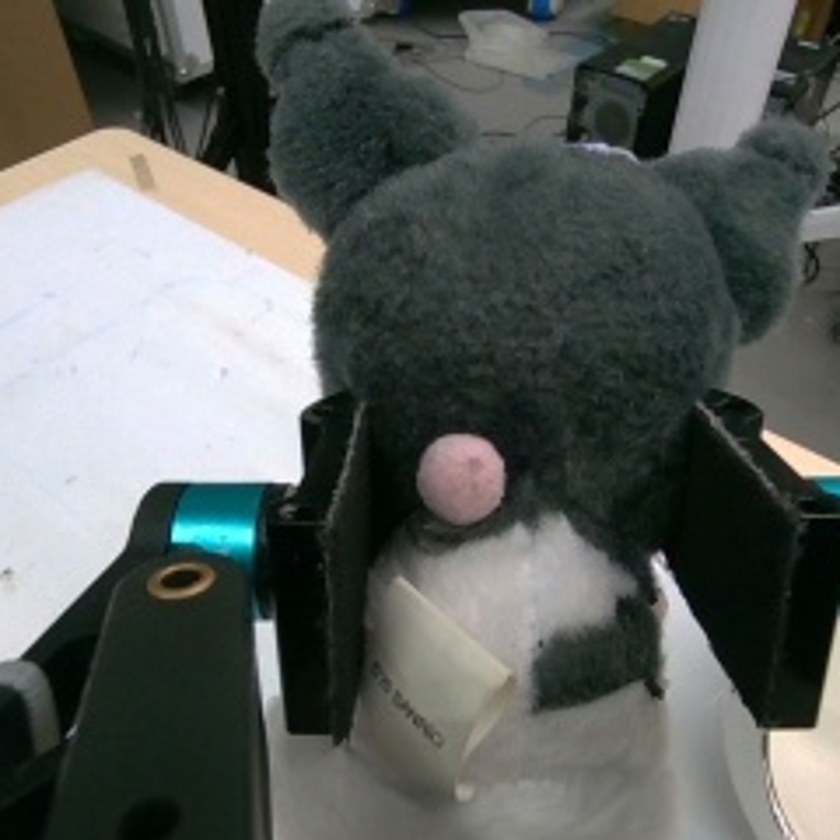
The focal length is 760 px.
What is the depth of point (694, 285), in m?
0.087
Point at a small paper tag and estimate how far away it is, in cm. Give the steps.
Position in the image: (435, 684)
Edge pixels: (364, 664), (498, 715)
Apparent span = √((498 − 364)² + (715 − 664)²) = 143 px
Actual span ≈ 1.6 cm
Depth = focal length × actual span ÷ apparent span = 760 × 1.6 ÷ 143 = 8.5 cm
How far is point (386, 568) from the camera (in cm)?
8.9
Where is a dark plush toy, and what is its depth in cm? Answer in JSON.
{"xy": [554, 274], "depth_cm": 8.4}
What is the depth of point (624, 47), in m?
1.530
